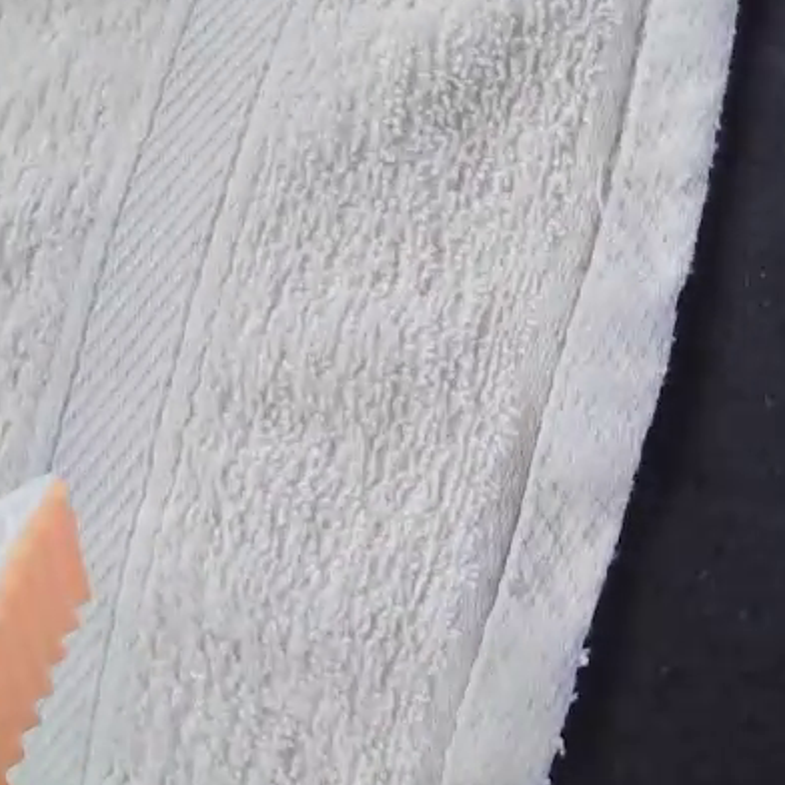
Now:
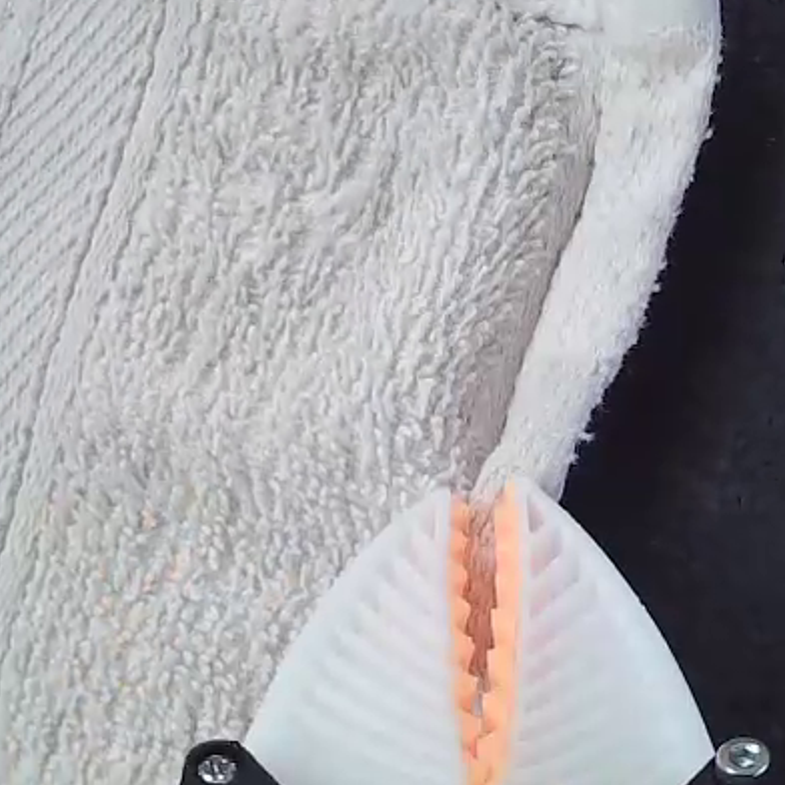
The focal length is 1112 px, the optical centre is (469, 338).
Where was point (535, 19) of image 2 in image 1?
out of view
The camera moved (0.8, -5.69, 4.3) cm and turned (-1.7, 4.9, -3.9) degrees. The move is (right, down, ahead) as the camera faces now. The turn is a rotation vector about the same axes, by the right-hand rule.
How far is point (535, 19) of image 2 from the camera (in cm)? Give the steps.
Match in image 1: out of view, so can't triangulate
Estimated depth ≈ 13.4 cm
